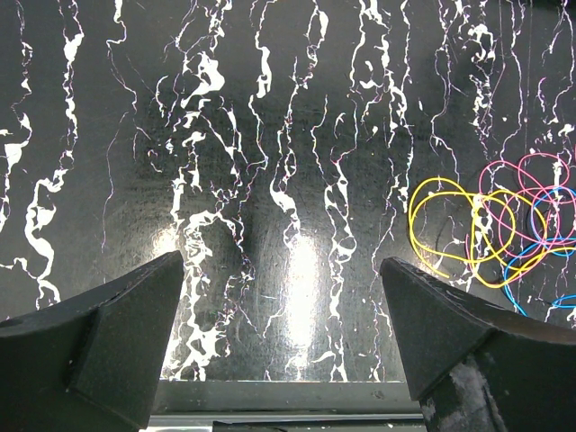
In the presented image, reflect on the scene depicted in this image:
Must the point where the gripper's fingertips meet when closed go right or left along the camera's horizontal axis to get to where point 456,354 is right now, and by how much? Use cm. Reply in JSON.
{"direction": "right", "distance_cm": 4.3}

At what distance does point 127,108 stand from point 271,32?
6.28 inches

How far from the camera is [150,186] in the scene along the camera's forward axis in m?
0.33

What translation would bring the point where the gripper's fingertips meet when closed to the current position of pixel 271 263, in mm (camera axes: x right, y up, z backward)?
(-15, -23, -191)

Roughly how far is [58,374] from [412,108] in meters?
0.38

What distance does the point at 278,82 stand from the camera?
13.75 inches

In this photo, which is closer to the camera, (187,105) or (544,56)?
(187,105)

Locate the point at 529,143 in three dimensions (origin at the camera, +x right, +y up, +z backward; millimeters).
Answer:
(272, 86, -393)

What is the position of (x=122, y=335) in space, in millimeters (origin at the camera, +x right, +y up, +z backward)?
(-45, -32, -95)

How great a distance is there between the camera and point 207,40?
0.34 m

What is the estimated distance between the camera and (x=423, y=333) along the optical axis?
105mm

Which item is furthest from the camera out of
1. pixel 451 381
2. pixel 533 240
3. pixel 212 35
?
pixel 533 240

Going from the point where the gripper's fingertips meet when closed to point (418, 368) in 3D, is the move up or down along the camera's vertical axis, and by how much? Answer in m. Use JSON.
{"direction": "down", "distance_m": 0.027}

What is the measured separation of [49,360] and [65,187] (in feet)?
0.98

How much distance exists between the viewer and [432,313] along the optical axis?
0.324 ft

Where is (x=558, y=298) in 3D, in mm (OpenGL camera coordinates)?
(303, -89, -390)

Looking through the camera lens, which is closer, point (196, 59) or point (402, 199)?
point (196, 59)

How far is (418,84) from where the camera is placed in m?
0.37

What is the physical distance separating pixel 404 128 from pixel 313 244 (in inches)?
6.17

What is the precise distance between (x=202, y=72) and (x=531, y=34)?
1.228 feet

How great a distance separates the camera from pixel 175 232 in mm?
327

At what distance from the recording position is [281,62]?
35.1 cm

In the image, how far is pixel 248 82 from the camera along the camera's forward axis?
1.131 feet

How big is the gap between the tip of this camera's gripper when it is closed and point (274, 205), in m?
0.20

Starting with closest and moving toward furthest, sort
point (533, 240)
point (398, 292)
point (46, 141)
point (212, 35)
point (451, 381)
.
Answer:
1. point (451, 381)
2. point (398, 292)
3. point (46, 141)
4. point (212, 35)
5. point (533, 240)

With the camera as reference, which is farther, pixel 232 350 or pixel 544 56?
pixel 544 56

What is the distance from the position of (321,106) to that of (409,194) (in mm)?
129
